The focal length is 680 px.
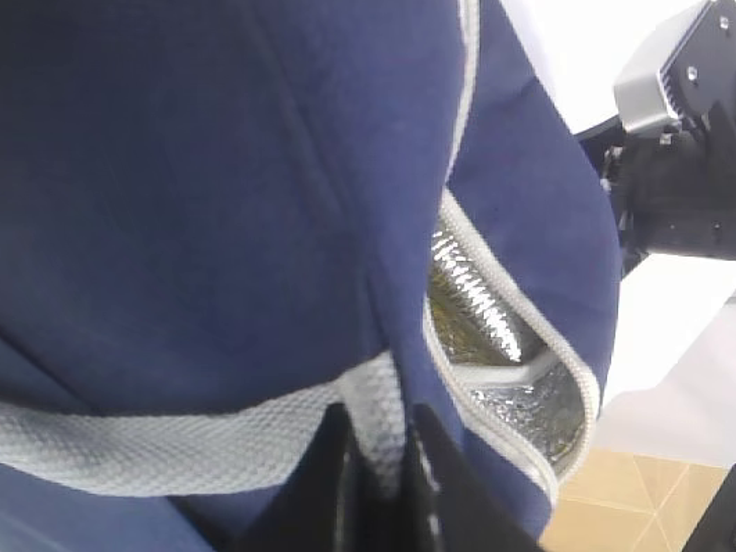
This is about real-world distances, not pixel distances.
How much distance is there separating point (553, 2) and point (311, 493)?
19.10 inches

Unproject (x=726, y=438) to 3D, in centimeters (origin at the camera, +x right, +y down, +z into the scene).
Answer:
(59.3, 26.9, 113.8)

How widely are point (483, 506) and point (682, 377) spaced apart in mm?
1175

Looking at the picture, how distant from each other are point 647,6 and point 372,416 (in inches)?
22.03

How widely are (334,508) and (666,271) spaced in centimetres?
51.6

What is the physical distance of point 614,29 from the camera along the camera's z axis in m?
0.532

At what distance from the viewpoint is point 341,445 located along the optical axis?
0.098m

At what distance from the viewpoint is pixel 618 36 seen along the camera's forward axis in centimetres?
53.5

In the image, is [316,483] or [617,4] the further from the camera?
[617,4]

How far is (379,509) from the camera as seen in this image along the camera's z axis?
0.103 meters

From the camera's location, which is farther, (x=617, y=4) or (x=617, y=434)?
(x=617, y=434)

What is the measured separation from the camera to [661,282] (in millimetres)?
536

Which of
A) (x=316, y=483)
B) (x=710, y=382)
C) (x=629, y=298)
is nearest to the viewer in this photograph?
(x=316, y=483)

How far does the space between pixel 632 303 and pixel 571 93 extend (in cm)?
16.2

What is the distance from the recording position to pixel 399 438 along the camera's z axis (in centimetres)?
10.1

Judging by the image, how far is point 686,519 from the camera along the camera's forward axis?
5.982ft

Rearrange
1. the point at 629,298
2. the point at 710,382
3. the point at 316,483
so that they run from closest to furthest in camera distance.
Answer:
the point at 316,483 < the point at 629,298 < the point at 710,382

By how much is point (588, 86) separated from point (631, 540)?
1497mm

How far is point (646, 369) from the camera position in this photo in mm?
520

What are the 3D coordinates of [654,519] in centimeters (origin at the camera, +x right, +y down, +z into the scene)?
(72.7, 61.7, 174.7)

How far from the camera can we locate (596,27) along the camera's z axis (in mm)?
519

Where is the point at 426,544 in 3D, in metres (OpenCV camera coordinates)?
(0.007, 0.030, 0.077)
